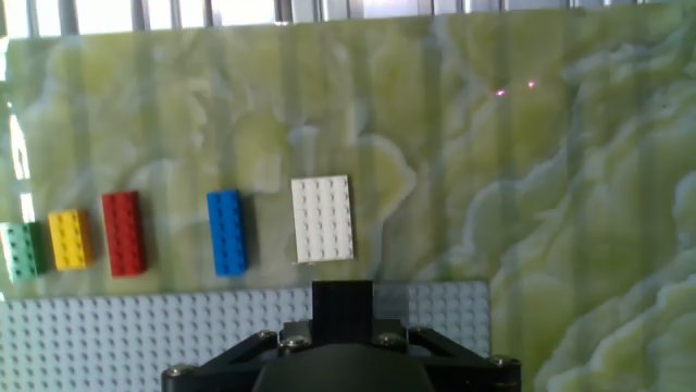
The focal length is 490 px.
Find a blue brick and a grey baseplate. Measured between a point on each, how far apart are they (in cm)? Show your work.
Blue brick: pixel (223, 200), depth ≈ 27.2 cm
Grey baseplate: pixel (100, 343), depth ≈ 28.4 cm
Offset in the image plane ≈ 11.0 cm
Depth offset = 28.4 − 27.2 = 1.2 cm
Total distance = √(offset in the image plane² + depth offset²) = √(11.0² + 1.2²) = 11.1 cm
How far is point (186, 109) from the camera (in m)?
0.278
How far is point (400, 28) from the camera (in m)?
0.277
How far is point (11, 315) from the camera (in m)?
0.282
